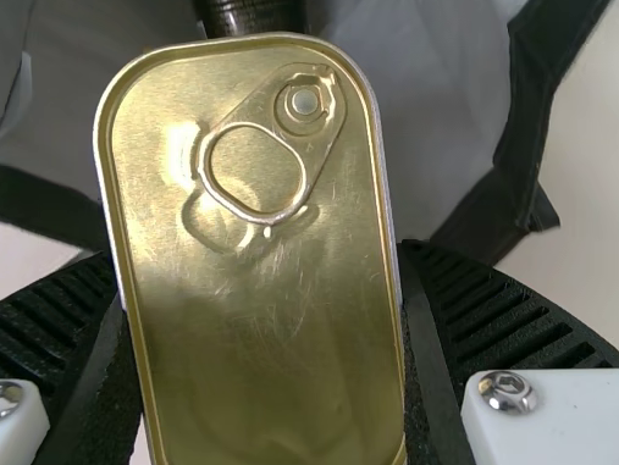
How far does the tin at x=270, y=354 lie from the point of view of this shot, in mm? Just the number.
Answer: 93
What distance is the spot at pixel x=531, y=298 from the camera at, in mm? Just the number.
Answer: 88
Less than 600 millimetres between the lens and the spot at pixel x=614, y=169?
Answer: Yes.
Tell me: the spot at pixel x=601, y=402 or the spot at pixel x=206, y=50, which is nearer the camera?
Answer: spot at pixel x=601, y=402
For the log: distance between the spot at pixel x=614, y=169 and the tin at x=270, y=354, in mm? Just the number.
Answer: 286
What is the true 3D distance from the spot at pixel x=206, y=50 to the spot at pixel x=441, y=265, in mm? Just the number.
Answer: 65
